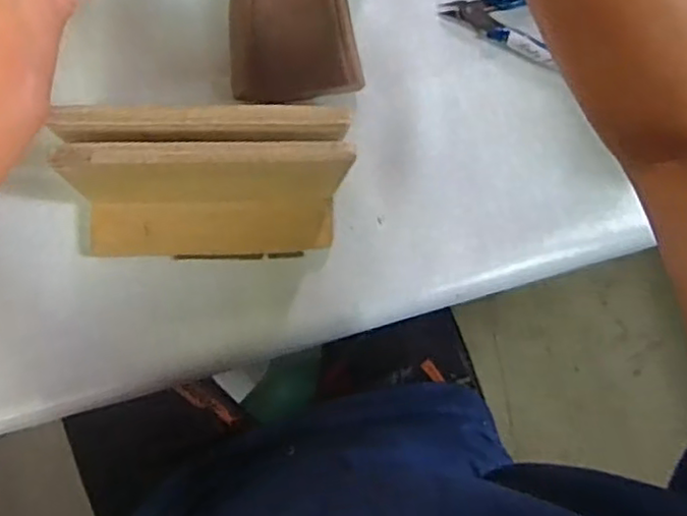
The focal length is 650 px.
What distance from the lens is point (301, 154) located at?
336 mm

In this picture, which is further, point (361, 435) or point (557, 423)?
point (557, 423)

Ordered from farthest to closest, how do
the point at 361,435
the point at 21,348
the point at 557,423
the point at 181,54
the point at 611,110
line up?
the point at 557,423 > the point at 361,435 > the point at 181,54 > the point at 21,348 > the point at 611,110

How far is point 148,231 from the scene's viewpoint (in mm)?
422

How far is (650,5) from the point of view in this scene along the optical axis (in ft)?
0.905

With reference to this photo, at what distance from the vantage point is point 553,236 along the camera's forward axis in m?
0.481

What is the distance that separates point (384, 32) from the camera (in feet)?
1.537

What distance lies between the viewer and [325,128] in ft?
1.132

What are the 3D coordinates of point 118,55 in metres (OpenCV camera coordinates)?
(-0.155, -0.139, 0.438)

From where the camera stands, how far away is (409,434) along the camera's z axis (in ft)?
1.709

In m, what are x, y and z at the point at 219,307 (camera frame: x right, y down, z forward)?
(-0.083, 0.033, 0.434)

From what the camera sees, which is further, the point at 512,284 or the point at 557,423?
the point at 557,423

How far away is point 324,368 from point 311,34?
0.342 m

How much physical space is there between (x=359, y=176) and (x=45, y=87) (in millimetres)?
223

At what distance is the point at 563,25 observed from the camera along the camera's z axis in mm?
298

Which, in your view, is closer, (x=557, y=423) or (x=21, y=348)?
(x=21, y=348)

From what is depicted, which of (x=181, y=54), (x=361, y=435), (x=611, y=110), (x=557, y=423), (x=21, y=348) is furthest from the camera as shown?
(x=557, y=423)

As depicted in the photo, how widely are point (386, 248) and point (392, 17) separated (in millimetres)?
169

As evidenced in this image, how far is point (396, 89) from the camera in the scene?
18.31 inches

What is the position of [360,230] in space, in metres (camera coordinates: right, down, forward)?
(0.012, -0.019, 0.453)

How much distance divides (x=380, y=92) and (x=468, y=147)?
0.075 meters

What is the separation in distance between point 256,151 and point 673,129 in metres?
0.195
